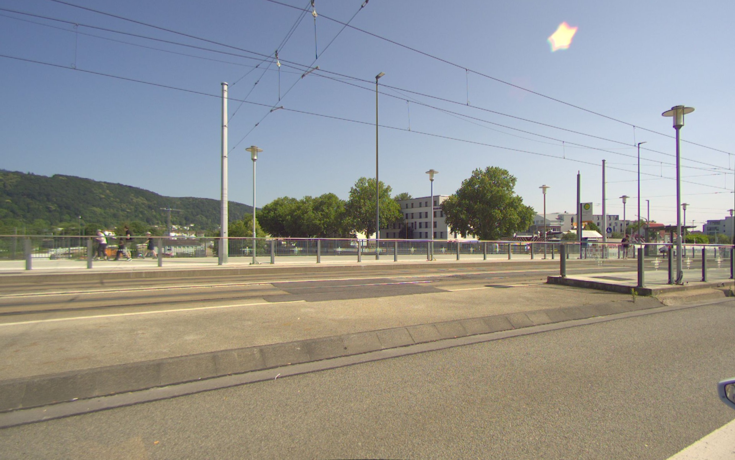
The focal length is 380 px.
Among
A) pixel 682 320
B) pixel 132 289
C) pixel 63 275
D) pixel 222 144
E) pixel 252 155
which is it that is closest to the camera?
pixel 682 320

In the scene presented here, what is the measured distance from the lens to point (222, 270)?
39.7ft

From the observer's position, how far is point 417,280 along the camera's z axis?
10472mm

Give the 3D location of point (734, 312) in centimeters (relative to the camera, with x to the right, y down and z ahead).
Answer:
(735, 154, 762)

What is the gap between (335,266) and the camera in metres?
14.1

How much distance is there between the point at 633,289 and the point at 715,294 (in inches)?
113

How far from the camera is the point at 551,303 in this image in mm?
7244

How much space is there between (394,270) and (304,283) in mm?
4704

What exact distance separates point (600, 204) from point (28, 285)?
44.3 metres

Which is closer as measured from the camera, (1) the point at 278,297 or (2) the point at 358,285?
(1) the point at 278,297

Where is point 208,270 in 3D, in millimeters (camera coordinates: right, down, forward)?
(-5094, 1127, 11877)

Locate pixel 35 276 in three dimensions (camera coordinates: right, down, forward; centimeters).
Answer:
(-868, 108, 978)

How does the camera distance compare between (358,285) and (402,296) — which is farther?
(358,285)

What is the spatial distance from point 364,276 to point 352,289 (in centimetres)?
263

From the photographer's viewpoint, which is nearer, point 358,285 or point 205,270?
point 358,285

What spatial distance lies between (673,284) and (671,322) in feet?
13.0

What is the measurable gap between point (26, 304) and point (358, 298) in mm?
5676

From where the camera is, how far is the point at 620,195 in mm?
28305

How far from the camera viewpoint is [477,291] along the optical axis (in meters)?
8.56

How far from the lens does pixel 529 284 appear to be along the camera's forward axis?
32.8 feet

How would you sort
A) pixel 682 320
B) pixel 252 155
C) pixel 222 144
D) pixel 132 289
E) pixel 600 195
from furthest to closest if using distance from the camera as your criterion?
pixel 600 195 > pixel 222 144 > pixel 252 155 > pixel 132 289 > pixel 682 320

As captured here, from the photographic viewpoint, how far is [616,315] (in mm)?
7022

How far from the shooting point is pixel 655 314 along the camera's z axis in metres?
7.30
